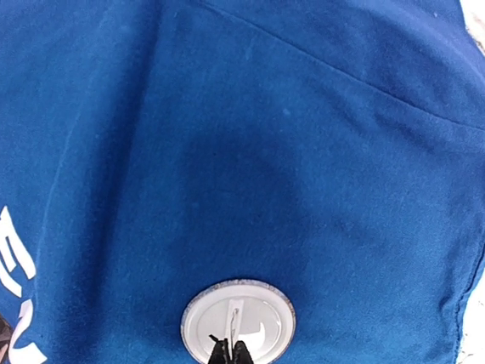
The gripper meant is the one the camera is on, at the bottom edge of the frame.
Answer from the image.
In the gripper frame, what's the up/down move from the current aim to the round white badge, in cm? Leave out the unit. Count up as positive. +1.4
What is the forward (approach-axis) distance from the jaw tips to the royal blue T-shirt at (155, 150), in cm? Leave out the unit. 2.5
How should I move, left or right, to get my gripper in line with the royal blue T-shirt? left
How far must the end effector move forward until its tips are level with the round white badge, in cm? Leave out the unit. 0.8
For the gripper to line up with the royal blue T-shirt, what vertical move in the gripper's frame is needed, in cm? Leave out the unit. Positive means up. +6.5
